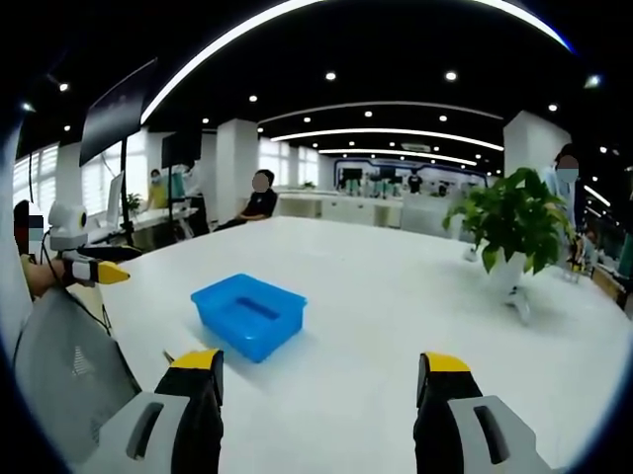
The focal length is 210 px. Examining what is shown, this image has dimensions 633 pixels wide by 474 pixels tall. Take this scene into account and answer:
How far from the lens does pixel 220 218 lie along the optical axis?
3971 mm

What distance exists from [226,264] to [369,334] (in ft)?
1.463

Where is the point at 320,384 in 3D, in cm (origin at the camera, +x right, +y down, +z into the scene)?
(0.2, 16.1, 21.9)

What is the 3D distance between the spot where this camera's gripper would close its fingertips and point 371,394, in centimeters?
14.3

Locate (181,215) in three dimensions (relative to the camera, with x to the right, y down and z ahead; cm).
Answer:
(-145.5, -39.5, 184.5)

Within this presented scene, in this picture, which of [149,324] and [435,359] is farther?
[149,324]

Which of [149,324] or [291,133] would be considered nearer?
[149,324]

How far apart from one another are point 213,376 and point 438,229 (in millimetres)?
1794

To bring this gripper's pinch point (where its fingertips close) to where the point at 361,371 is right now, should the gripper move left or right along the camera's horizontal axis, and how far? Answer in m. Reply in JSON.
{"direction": "right", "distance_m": 0.051}

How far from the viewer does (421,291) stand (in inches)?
17.29

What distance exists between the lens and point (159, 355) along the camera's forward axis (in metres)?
0.216

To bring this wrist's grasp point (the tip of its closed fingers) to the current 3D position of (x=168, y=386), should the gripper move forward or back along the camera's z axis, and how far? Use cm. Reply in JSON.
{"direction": "back", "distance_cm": 4.7}

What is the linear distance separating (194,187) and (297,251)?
7.440ft

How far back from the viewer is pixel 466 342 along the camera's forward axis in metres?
0.265

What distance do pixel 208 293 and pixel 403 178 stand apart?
5244 mm

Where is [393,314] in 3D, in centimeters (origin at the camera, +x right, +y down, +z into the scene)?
(13.8, 11.5, 36.2)

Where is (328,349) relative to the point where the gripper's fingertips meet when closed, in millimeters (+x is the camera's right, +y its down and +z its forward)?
(10, 78, 156)

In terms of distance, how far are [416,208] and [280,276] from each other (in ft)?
4.746

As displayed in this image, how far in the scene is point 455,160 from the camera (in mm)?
3976

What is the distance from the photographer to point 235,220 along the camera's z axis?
2.149 metres

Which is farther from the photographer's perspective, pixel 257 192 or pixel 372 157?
pixel 372 157

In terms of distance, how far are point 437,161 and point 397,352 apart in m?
5.381

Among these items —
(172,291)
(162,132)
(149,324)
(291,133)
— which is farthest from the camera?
(291,133)

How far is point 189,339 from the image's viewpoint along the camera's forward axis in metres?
0.267

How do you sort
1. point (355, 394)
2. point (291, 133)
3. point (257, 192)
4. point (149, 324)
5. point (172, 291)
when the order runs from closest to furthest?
point (355, 394)
point (149, 324)
point (172, 291)
point (257, 192)
point (291, 133)

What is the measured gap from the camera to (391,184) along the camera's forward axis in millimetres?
4799

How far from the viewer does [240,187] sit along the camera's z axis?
3698mm
